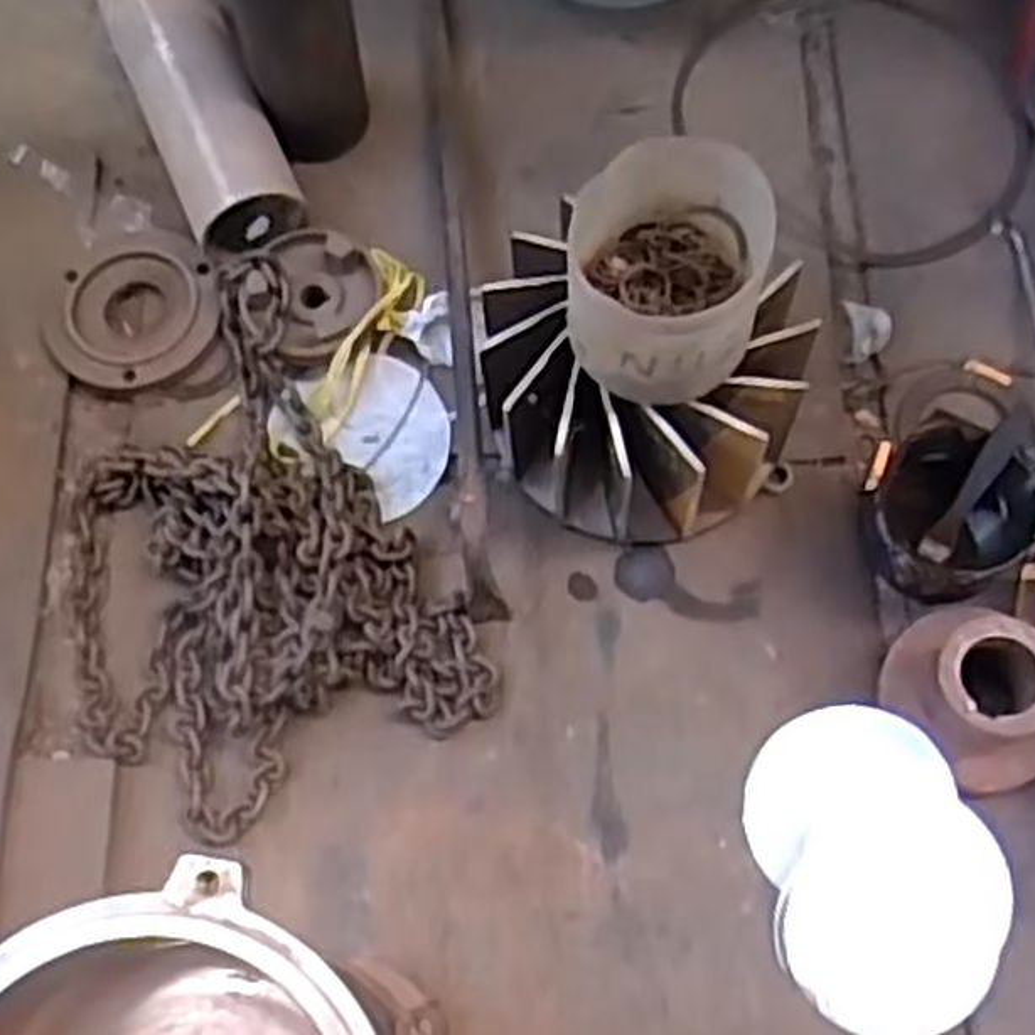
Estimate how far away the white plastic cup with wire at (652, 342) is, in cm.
70.8
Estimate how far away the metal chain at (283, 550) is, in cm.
81.8
